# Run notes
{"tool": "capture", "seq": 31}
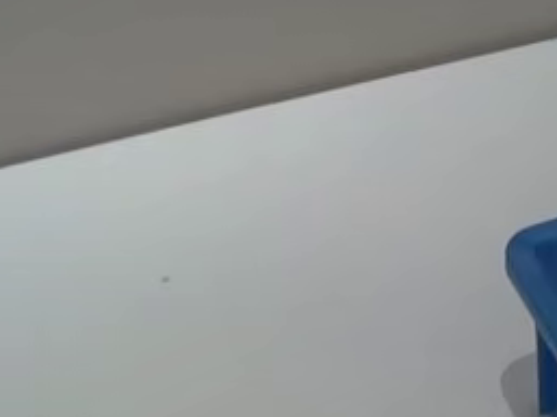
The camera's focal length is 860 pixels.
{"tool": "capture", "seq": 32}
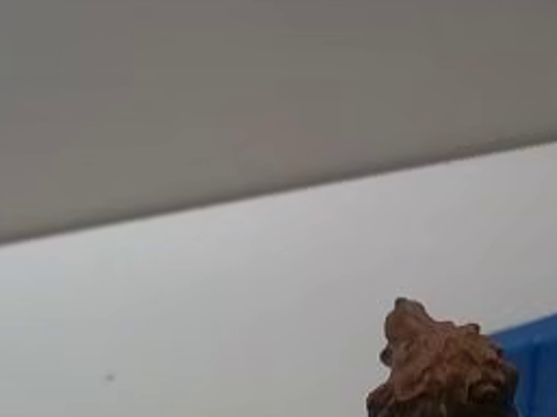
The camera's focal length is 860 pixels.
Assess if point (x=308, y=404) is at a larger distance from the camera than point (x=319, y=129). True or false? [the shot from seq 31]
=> false
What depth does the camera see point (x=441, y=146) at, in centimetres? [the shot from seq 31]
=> 43.8 cm
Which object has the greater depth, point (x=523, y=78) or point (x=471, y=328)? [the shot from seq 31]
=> point (x=523, y=78)
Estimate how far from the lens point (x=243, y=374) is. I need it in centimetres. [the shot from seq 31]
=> 34.0 cm
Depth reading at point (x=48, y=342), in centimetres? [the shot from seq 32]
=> 41.7 cm
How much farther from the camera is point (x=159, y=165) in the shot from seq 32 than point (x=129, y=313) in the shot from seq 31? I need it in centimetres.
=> 12.5 cm
